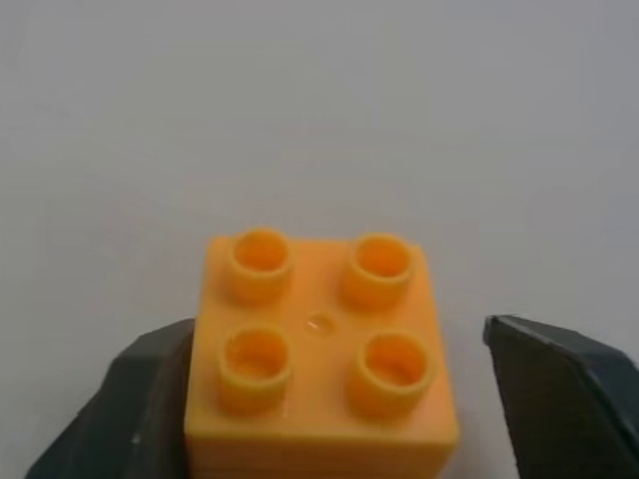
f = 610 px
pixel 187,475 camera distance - 0.08 metres
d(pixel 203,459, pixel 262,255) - 0.03 metres
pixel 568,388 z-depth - 0.08 metres
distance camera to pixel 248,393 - 0.07 metres
